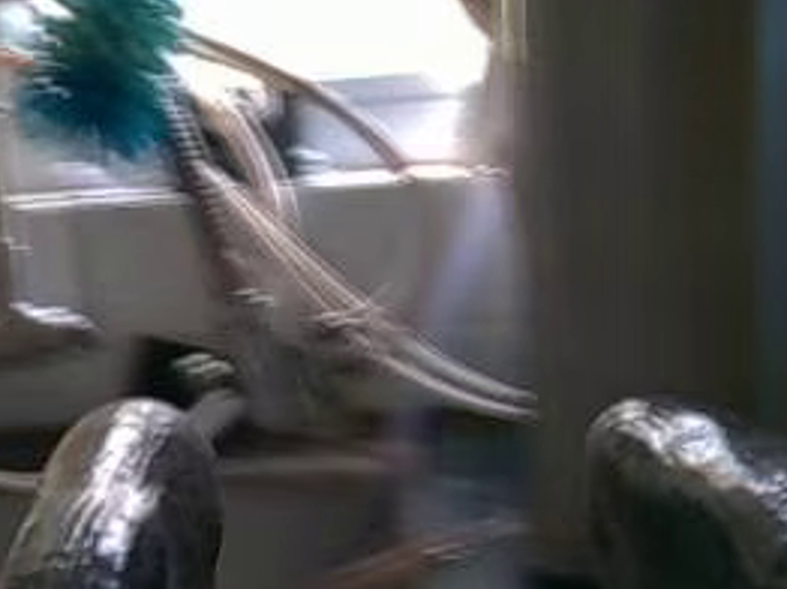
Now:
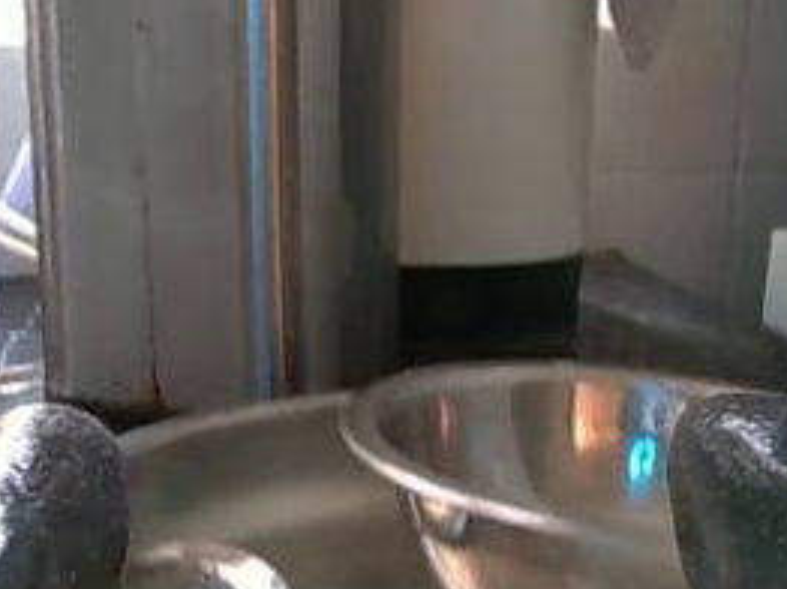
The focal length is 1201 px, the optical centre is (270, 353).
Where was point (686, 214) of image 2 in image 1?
out of view
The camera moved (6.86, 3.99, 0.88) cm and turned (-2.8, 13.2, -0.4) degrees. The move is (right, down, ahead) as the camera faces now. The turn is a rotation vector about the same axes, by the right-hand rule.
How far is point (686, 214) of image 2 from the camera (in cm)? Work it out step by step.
In image 1: out of view, so can't triangulate
Estimated depth: about 68.2 cm
